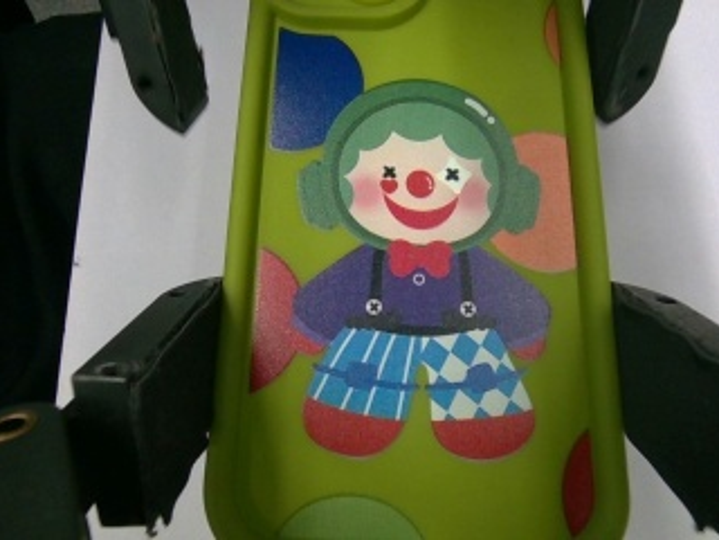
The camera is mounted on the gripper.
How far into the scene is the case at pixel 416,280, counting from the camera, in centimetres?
8 centimetres
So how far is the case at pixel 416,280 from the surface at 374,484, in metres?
0.03 metres
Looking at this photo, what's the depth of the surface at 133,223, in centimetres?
19 centimetres
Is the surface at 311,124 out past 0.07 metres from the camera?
Yes
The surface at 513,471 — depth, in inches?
3 inches
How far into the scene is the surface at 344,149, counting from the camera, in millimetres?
88 millimetres
